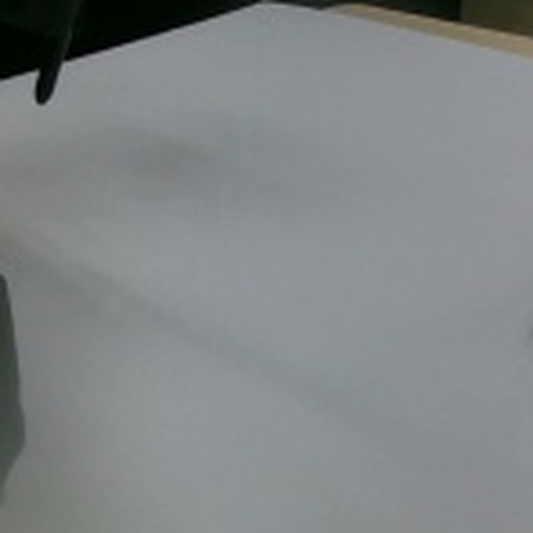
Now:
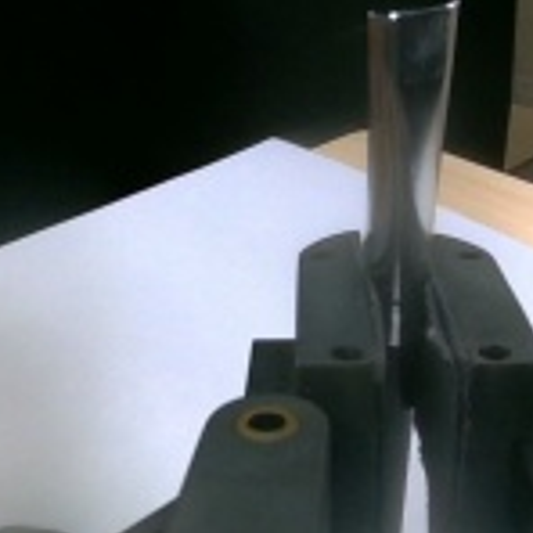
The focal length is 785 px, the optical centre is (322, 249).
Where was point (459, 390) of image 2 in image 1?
on the gripper
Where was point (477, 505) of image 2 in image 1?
on the gripper
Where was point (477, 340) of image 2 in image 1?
on the gripper
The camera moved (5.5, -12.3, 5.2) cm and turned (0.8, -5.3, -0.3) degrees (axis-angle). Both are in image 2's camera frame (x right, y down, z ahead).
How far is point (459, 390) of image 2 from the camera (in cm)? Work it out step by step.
Same point in image 1: it moves with the camera, so can't triangulate
Depth by eye ≈ 7.5 cm
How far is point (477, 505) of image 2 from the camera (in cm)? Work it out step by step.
Same point in image 1: it moves with the camera, so can't triangulate
Depth by eye ≈ 7.8 cm
